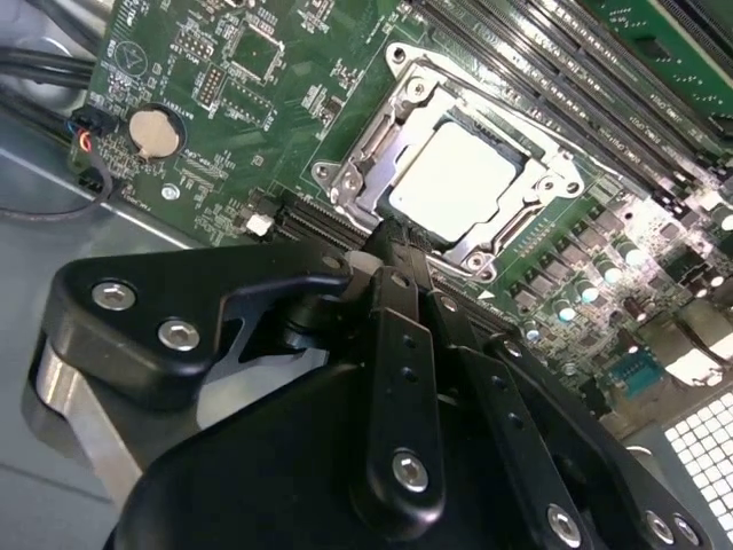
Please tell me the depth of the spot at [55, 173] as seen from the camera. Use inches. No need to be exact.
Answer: 8
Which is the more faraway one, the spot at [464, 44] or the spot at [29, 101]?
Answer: spot at [29, 101]
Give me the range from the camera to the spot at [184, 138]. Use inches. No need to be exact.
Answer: 7
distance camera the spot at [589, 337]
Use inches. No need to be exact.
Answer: 10
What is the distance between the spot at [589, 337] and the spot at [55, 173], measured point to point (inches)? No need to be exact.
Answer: 11
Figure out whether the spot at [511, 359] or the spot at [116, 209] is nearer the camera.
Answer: spot at [511, 359]
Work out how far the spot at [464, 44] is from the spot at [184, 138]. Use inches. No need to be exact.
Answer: 5
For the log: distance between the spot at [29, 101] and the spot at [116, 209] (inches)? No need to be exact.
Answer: 2
